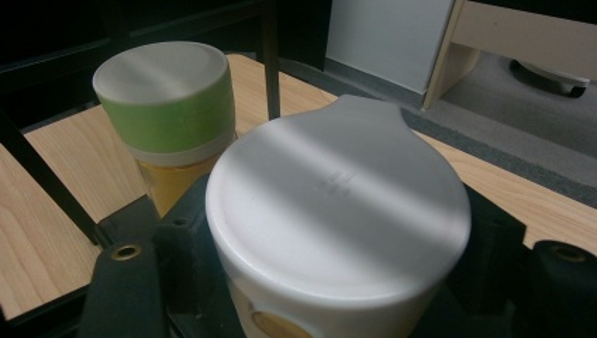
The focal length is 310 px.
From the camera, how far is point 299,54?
1.730 metres

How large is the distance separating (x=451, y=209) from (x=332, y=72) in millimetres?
1780

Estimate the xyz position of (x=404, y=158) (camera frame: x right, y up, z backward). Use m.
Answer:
(0.029, 0.003, -0.085)

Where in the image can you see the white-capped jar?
[338,210]

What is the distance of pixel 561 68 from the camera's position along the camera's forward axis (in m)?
1.137

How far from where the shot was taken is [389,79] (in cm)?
159.3

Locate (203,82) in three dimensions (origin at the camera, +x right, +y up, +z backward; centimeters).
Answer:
(-3.9, 3.6, -12.7)

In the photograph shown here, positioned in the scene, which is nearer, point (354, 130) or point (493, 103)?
point (354, 130)

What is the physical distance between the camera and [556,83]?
1760 millimetres

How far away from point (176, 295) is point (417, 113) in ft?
5.387

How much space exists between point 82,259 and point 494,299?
295 millimetres

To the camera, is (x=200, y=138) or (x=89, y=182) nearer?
(x=200, y=138)

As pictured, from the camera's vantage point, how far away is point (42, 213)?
0.295 m

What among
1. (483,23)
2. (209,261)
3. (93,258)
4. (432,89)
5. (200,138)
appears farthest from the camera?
(432,89)

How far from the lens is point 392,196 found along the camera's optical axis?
0.075m

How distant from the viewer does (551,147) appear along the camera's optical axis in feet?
4.393

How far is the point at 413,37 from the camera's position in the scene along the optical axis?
139.6 cm

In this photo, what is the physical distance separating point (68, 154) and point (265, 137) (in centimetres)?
37.4

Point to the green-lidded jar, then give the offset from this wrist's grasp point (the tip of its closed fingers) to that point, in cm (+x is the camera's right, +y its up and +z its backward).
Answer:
(165, 106), offset (-6.1, 3.1, -0.8)
